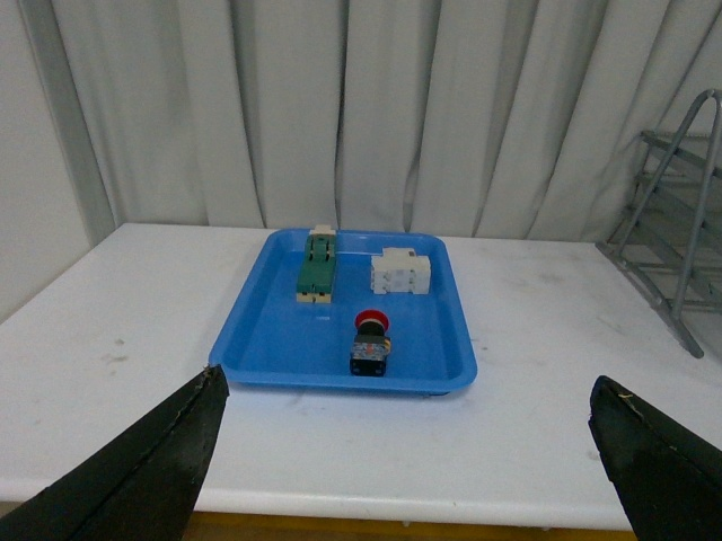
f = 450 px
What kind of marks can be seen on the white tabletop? Faint smudges and scuffs
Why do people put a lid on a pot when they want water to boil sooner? The lid keeps heat and steam in, so the water warms up faster.
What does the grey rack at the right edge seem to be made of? It seems to be made of metal.
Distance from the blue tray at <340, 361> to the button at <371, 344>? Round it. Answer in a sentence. The distance separating the button at <371, 344> and the blue tray at <340, 361> is roughly 2 inches.
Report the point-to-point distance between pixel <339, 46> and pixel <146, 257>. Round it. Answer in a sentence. Taking depth into account, pixel <339, 46> and pixel <146, 257> are 16 inches apart.
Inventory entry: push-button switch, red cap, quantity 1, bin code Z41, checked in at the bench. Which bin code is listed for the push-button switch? The bin code listed is Z41.
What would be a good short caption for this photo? Three small parts in a blue tray
